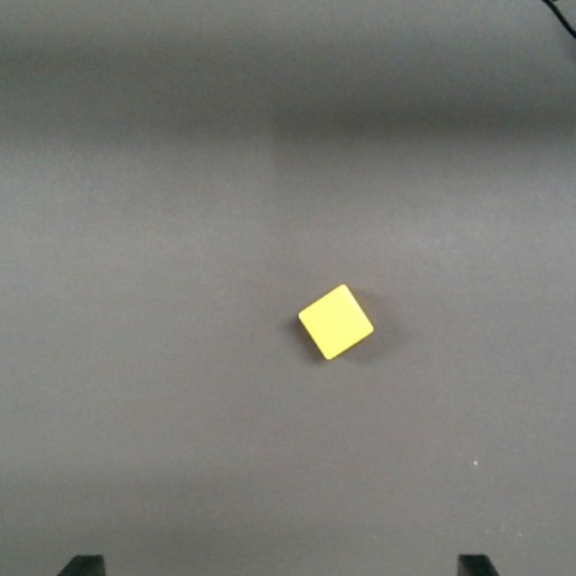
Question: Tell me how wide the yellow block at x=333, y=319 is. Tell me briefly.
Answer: The width across the yellow block at x=333, y=319 works out to 4.9 centimeters.

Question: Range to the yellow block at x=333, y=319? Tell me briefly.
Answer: Looking through the camera, the yellow block at x=333, y=319 is about 53.2 centimeters away.

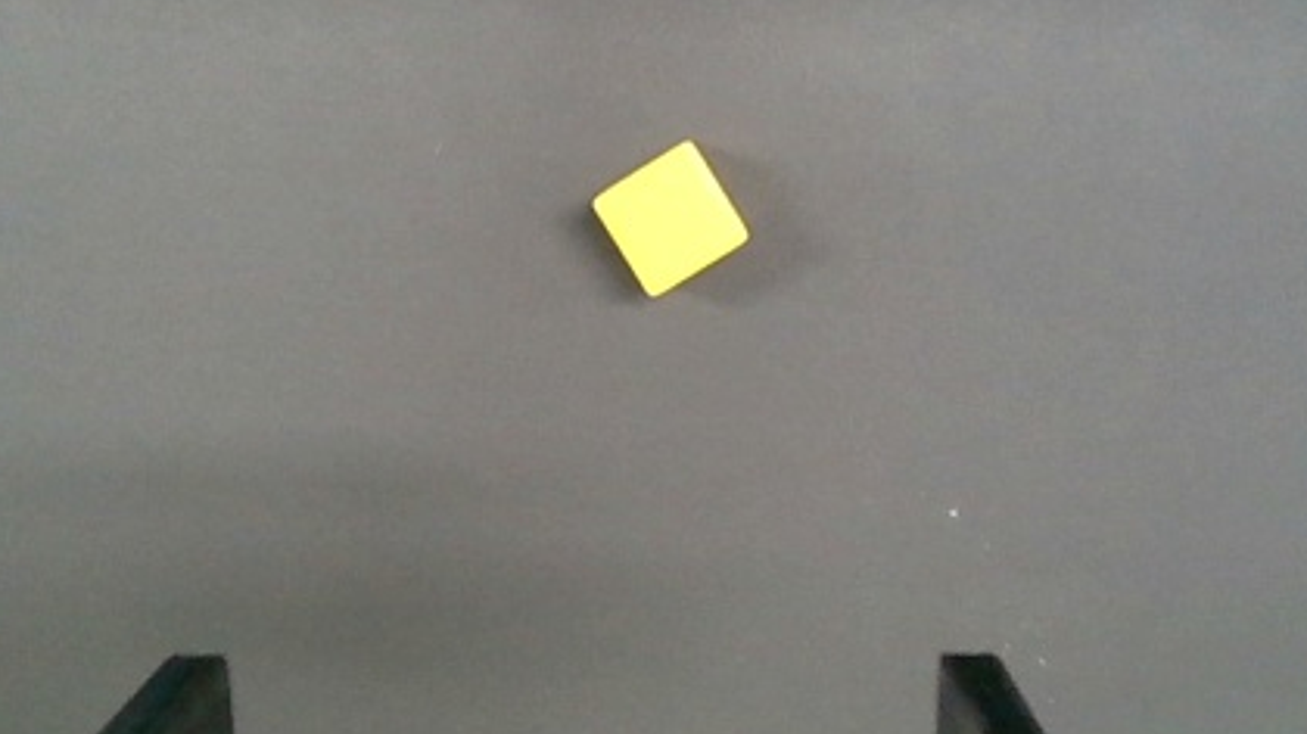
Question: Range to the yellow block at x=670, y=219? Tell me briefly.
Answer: Looking through the camera, the yellow block at x=670, y=219 is about 51.5 centimeters away.

